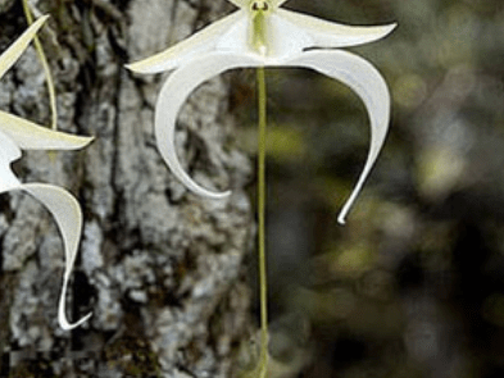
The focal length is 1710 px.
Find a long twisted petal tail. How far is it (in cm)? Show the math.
Pixel: (363, 90)
Opposite edges: (340, 51), (344, 223)
Size in pixels = √((344 - 340)² + (223 - 51)²) = 172 px
Physical size ≈ 6.0 cm
Depth = focal length · physical size / size in pixels = 1710 · 6.0 / 172 = 59.7 cm
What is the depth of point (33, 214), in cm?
74.4
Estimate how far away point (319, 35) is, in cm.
61.0
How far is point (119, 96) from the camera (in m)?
0.770
